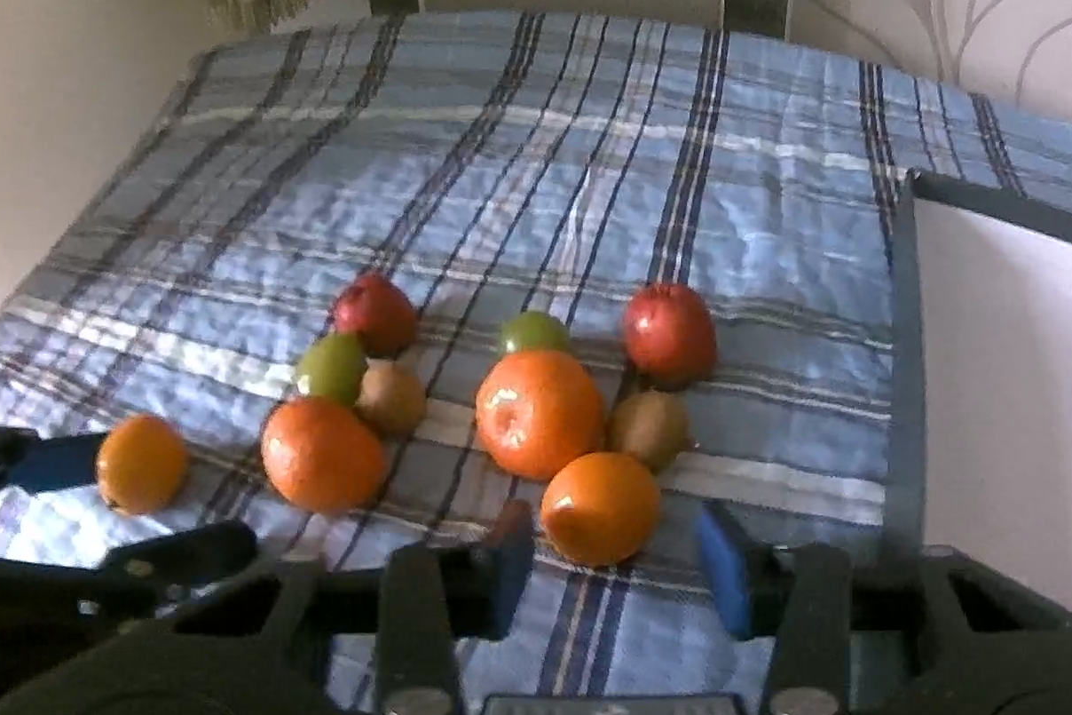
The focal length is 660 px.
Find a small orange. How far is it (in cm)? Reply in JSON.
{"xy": [536, 407], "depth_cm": 18.6}
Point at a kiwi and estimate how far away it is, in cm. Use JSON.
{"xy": [649, 427], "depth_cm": 19.5}
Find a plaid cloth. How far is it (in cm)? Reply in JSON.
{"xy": [511, 162], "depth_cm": 33.8}
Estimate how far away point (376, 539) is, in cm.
18.5
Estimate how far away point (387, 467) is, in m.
0.207
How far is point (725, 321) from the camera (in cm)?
25.1
